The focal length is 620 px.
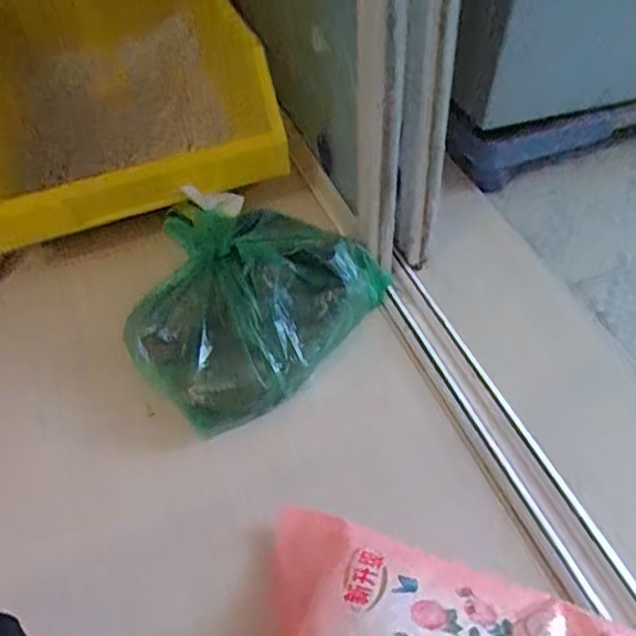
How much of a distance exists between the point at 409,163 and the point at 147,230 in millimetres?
371

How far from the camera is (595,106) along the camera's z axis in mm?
908

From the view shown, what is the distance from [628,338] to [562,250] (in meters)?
0.145

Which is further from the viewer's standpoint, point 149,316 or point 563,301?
point 563,301

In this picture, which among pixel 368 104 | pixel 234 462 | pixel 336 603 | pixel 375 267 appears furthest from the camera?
pixel 375 267

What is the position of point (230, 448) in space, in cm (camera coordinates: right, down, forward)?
(-9.8, 14.6, 69.1)

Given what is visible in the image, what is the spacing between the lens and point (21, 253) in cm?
77.9

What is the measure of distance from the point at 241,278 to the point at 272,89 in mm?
260

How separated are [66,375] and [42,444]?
0.144 meters

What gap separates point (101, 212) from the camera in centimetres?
77.2

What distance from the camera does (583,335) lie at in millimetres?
790

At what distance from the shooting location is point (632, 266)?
0.821 m

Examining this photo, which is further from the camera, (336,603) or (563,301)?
(563,301)

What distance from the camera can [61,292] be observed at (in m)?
0.858

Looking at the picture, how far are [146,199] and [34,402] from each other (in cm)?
43.4

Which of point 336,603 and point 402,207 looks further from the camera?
point 402,207

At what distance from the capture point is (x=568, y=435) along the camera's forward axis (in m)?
0.782

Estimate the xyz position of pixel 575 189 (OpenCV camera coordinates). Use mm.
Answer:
(377, -188, 908)

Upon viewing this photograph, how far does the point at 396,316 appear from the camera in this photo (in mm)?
781

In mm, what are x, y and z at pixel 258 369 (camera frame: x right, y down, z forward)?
(-64, 55, 668)

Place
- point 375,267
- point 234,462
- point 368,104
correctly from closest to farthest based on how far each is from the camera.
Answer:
1. point 368,104
2. point 234,462
3. point 375,267

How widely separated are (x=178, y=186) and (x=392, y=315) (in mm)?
315

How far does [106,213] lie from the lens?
769 mm
